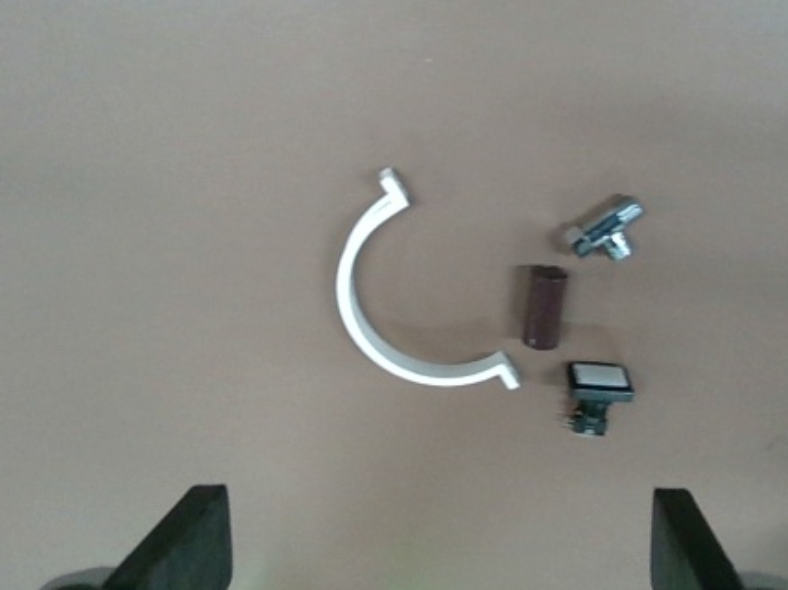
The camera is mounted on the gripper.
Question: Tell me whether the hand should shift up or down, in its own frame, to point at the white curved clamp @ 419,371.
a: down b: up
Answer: a

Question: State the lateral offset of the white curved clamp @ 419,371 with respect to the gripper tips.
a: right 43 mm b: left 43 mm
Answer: b

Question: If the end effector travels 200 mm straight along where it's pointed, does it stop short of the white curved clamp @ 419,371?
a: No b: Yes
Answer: b

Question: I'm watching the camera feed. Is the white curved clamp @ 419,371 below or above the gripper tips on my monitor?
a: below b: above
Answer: b

